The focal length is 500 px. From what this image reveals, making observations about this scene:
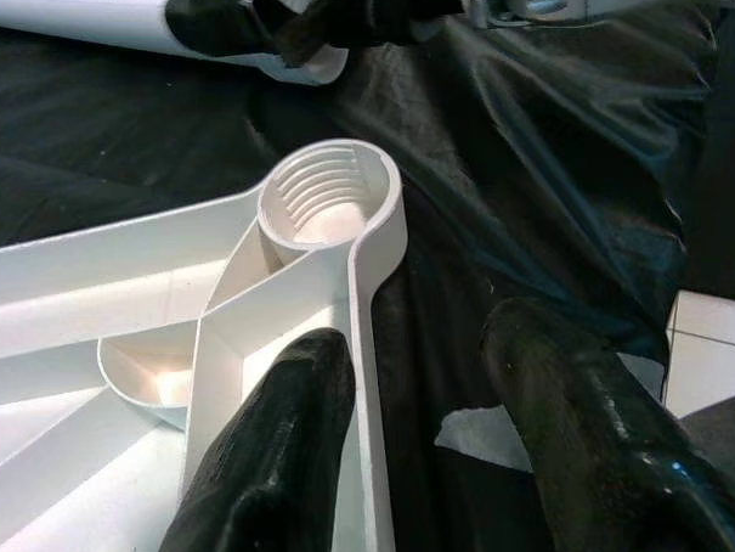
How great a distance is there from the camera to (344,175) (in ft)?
0.639

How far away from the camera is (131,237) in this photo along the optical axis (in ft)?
0.682

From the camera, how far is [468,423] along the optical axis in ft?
0.525

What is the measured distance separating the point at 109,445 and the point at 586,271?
180mm

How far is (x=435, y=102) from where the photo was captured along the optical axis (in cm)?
24.2

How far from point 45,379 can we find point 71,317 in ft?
0.114

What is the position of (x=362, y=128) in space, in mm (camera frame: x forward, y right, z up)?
(244, -2, 73)

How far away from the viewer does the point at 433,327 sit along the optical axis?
0.182 m

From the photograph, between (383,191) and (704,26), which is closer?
(383,191)

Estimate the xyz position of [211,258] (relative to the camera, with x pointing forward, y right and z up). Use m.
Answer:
(0.214, -0.067, 0.007)

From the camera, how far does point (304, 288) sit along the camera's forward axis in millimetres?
167

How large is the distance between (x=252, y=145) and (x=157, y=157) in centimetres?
5.5

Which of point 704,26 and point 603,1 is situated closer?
point 603,1

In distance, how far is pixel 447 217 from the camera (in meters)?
0.207

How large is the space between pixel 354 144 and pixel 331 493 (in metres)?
0.139

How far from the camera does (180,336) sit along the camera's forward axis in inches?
6.76

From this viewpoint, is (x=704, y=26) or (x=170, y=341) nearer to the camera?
(x=170, y=341)

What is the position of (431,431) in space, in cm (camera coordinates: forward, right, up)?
(16.1, 2.1, -5.1)

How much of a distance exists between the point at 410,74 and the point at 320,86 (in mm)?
48

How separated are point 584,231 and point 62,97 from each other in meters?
0.323

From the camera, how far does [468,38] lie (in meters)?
0.259
